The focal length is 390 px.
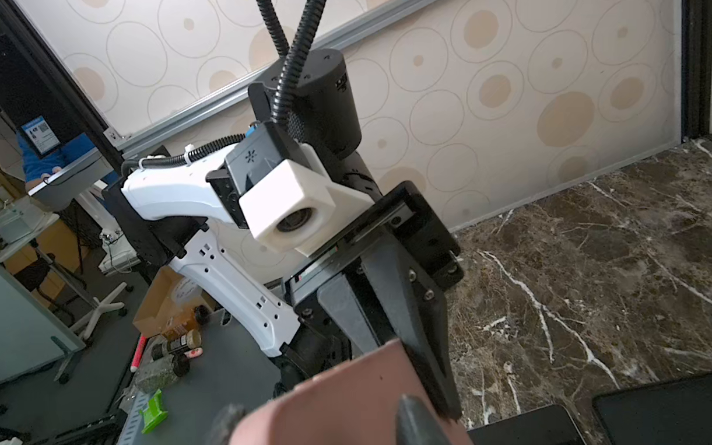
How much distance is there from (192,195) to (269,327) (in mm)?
231

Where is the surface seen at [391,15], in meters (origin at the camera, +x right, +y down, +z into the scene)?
(0.056, -0.317, 0.627)

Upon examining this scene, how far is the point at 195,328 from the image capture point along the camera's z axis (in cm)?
89.4

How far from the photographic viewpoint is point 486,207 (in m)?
0.873

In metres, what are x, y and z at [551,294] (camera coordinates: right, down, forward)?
(0.298, 0.102, 0.640)

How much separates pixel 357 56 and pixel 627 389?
584 mm

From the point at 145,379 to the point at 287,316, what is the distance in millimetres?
459

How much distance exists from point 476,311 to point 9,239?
2.697 meters

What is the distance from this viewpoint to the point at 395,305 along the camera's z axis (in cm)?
20.1

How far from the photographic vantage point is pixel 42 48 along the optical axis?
0.606 meters

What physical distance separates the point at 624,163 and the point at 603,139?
0.061 m

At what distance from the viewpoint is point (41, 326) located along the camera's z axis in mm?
2261

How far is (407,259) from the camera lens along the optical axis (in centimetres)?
21.7

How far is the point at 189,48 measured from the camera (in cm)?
64.5

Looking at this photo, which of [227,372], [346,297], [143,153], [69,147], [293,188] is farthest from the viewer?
[69,147]

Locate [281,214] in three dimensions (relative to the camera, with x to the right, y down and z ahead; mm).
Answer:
(-32, -3, 163)

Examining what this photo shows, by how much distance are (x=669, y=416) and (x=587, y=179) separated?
42.6cm

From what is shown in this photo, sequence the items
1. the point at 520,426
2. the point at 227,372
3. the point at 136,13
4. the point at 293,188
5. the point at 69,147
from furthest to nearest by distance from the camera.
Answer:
the point at 69,147
the point at 227,372
the point at 136,13
the point at 520,426
the point at 293,188

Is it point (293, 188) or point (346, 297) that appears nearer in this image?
point (293, 188)

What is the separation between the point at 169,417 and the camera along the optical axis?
29.46 inches

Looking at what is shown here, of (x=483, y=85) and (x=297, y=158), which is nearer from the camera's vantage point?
(x=297, y=158)

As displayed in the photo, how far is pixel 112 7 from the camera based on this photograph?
597 mm

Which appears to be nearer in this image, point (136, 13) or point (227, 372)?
point (136, 13)
